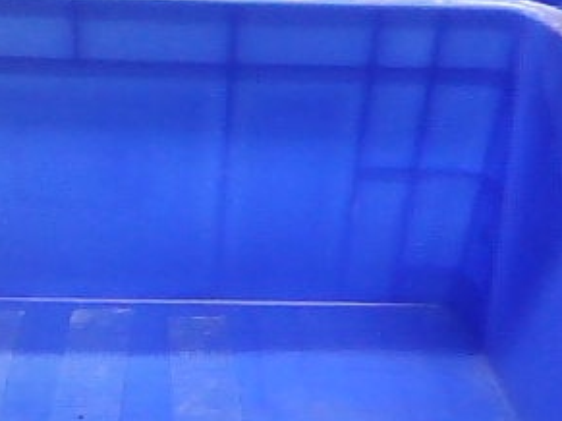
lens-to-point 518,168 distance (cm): 44.5
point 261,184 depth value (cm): 46.3
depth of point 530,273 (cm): 42.5
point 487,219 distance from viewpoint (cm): 47.2
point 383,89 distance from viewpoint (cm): 45.0
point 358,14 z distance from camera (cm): 43.2
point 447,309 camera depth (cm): 50.1
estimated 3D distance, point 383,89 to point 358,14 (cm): 3.8
